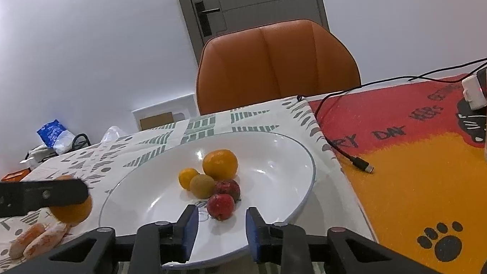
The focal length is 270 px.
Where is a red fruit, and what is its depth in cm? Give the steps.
Pixel: (220, 204)
Opposite edges: (207, 207), (234, 207)
Apparent span = 234 - 207 = 27 px
Real span ≈ 2.4 cm
Distance = focal length * real span / apparent span = 270 * 2.4 / 27 = 24.0 cm
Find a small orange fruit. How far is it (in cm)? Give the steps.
Pixel: (220, 164)
Opposite edges: (202, 166), (237, 163)
Apparent span = sqrt((237 - 202)^2 + (166 - 163)^2) = 35 px
Real span ≈ 3.8 cm
Distance = focal length * real span / apparent span = 270 * 3.8 / 35 = 29.3 cm
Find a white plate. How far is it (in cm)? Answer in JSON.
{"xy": [275, 174], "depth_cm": 26.5}
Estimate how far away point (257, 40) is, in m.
0.766
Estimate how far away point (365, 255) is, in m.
0.071
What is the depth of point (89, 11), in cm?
152.7
